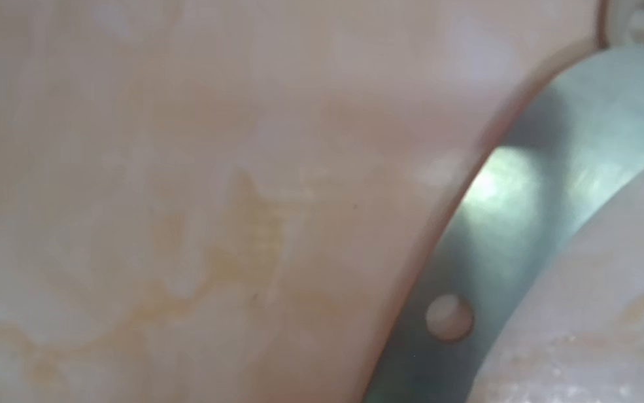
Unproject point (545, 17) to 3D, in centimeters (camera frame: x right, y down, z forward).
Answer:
(3.9, -2.9, 7.7)

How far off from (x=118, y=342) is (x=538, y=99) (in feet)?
0.312

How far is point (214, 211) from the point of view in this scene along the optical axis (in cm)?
8.9

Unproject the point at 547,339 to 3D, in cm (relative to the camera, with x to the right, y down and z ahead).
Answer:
(4.5, 2.6, 8.3)

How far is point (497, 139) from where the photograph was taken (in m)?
0.080

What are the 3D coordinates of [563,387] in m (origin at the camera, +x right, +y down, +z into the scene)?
(0.050, 0.036, 0.083)

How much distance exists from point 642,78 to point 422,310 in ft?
0.180

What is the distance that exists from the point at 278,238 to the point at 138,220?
1.11 inches

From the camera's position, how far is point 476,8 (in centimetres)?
7.9

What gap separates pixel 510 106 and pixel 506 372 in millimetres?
49

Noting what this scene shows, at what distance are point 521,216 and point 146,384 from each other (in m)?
0.084

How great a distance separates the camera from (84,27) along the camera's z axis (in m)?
0.088

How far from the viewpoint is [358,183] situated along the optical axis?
0.085 m

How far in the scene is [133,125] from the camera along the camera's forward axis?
0.292ft

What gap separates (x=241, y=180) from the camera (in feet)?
0.287

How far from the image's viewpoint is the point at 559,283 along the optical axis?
0.266ft

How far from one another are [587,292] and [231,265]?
0.232ft

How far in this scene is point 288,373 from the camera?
90 mm
